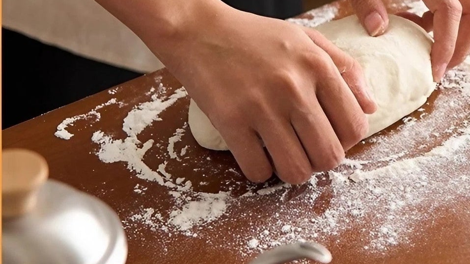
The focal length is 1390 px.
Q1. The dough length, in cm? Round it. Spell it out.
A1. eighteen centimetres

